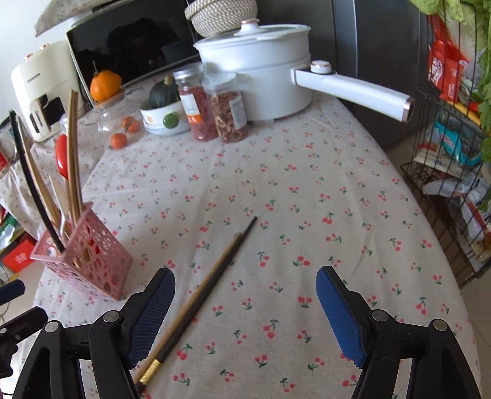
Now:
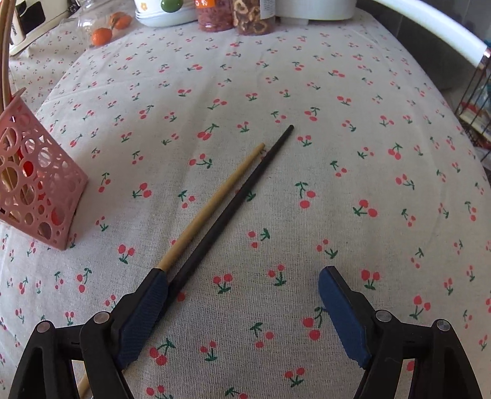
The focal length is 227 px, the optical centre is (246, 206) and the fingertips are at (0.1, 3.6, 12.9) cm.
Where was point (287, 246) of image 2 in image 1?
[253, 288]
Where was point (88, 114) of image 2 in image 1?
[123, 212]
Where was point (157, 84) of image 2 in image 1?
[170, 191]
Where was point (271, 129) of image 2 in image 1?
[243, 221]
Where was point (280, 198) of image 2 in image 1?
[248, 262]
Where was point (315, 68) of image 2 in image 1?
[275, 167]
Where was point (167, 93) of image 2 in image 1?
[178, 199]
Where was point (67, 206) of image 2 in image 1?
[120, 273]
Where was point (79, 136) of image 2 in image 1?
[118, 228]
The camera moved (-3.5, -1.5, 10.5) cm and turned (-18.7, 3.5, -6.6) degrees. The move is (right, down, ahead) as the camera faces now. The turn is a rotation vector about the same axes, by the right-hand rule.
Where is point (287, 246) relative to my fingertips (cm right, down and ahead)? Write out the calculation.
In image 1: (253, 288)
Lens distortion: small
With the camera's turn undone = (253, 288) rotated by (18.7, -3.5, 6.6) degrees = (234, 210)
Parallax in x = 234 - 287 = -53 px
Pixels from centre = 234 - 246 = -12 px
Depth = (focal length * move right - pixels from centre * move ahead) / parallax = (227 * (-3.5) - (-12) * 10.5) / (-53) = (-794.5 - (-126)) / (-53) = -668.5 / (-53) = 12.6 cm
Right of the camera = (x - centre x) * depth / focal length = (287 - 246) * 12.6 / 227 = 2.3 cm
Down from the camera = (y - centre y) * depth / focal length = (246 - 206) * 12.6 / 227 = 2.2 cm
Offset = (right, down, depth) - fingertips = (2.3, 2.2, 12.6) - (0.1, 3.6, 12.9) = (2.2, -1.4, -0.3) cm
If I closed now, would that point be between the fingertips? maybe
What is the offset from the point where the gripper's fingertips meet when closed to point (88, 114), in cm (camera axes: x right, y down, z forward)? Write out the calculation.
In image 1: (123, 212)
Lens distortion: too large to triangulate
Depth: about 19.3 cm
Right of the camera: about -17.8 cm
Down from the camera: about -10.3 cm
Offset = (right, down, depth) - fingertips = (-17.8, -10.3, 19.3) - (0.1, 3.6, 12.9) = (-17.9, -13.9, 6.4) cm
If I closed now, would that point be between the fingertips? no
